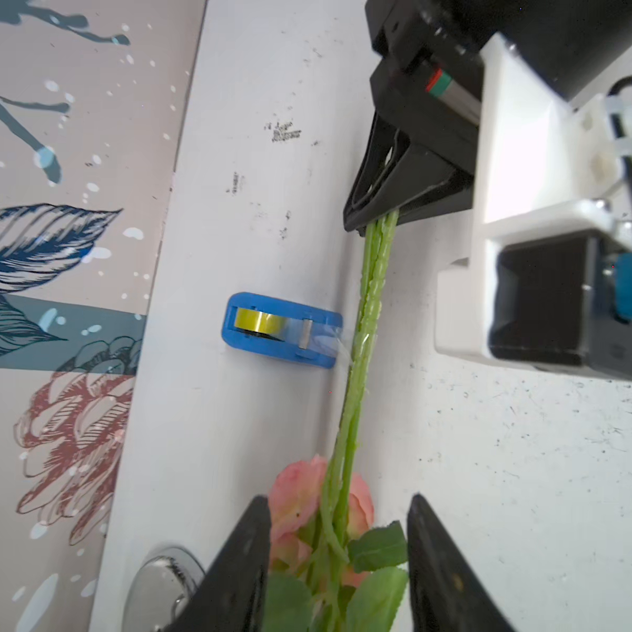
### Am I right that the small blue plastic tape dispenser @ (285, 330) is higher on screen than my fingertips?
yes

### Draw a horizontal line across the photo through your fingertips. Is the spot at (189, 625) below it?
yes

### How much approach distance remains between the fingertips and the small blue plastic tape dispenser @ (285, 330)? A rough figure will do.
23 cm

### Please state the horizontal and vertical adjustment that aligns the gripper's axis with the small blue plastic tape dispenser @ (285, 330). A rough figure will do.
5 cm left and 8 cm down

